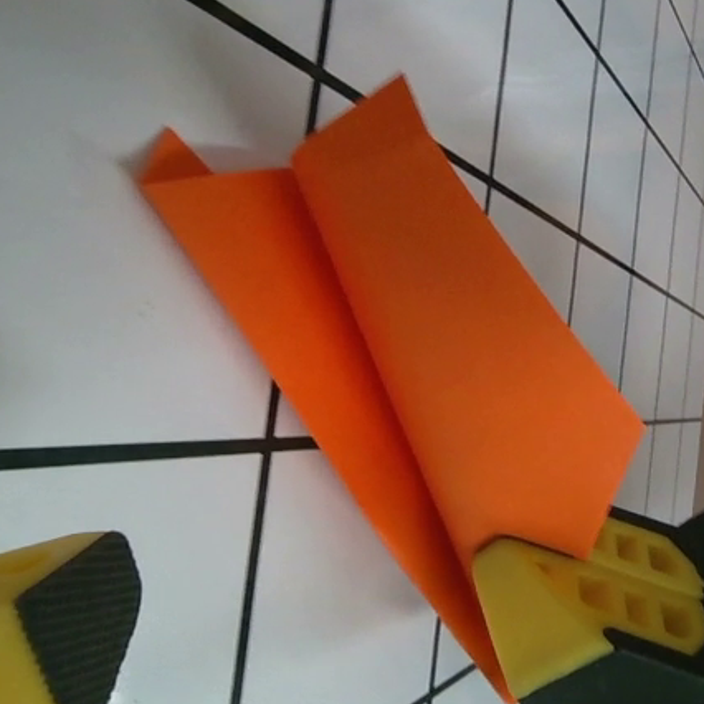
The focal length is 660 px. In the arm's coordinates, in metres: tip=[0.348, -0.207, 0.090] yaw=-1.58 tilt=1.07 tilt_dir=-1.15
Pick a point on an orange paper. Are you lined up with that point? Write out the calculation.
Orange paper: at (468, 422)
Where the gripper would land if lowered vertically: (117, 473)
Error right in the image ~ 0.062 m
Error up in the image ~ 0.004 m
Image right, in the arm's axes = (cos(yaw), sin(yaw)) = (cos(-1.58), sin(-1.58)) = (-0.009, -1.000)
Image up, in the arm's axes = (-sin(yaw), cos(yaw)) = (1.000, -0.009)
Move = error right * image right + error up * image up = 0.062 * (-0.009, -1.000) + 0.004 * (1.000, -0.009) = (0.003, -0.062) m
Goal = tip + move = (0.348, -0.207) + (0.003, -0.062) = (0.351, -0.269) m
Length of the move = sqrt(0.003**2 + (-0.062)**2) = 0.062 m
Lined up (within 0.02 m)? 0.062 >= 0.02, so no
